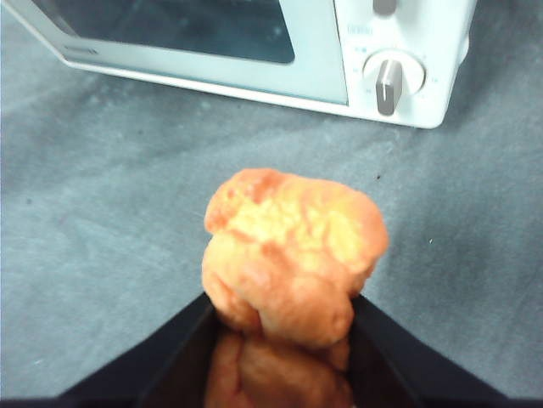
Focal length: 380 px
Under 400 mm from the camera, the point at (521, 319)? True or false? true
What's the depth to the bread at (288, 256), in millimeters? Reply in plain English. Maybe 97 mm.
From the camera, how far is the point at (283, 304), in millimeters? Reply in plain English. It's about 92 mm away.
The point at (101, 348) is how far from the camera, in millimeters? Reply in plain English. About 294 mm.
